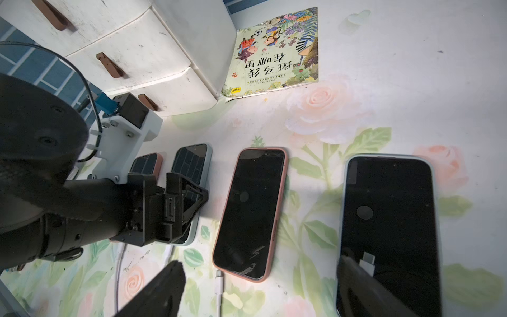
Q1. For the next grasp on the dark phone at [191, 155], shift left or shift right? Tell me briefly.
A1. The lateral correction needed for the dark phone at [191, 155] is to the left.

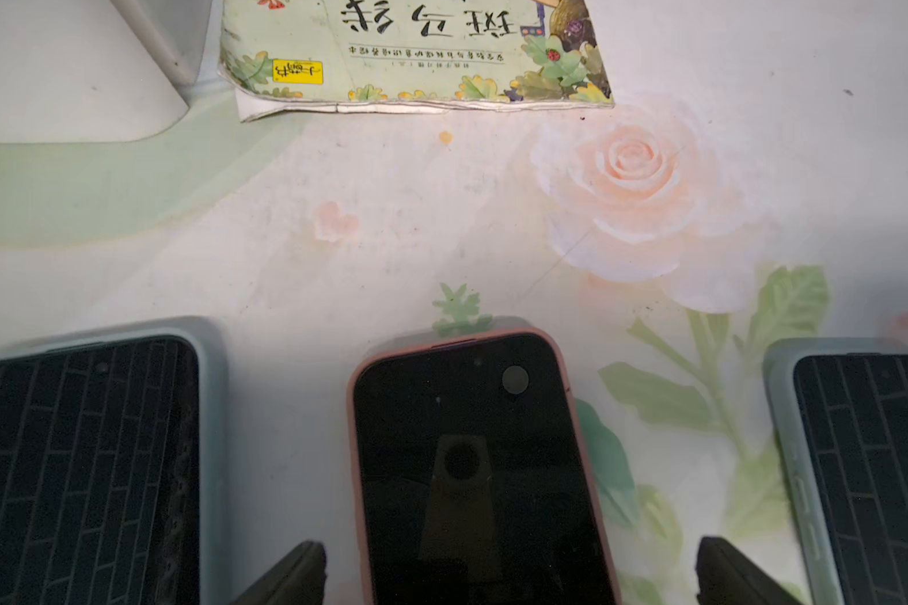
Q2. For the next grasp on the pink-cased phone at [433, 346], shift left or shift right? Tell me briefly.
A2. The lateral correction needed for the pink-cased phone at [433, 346] is to the left.

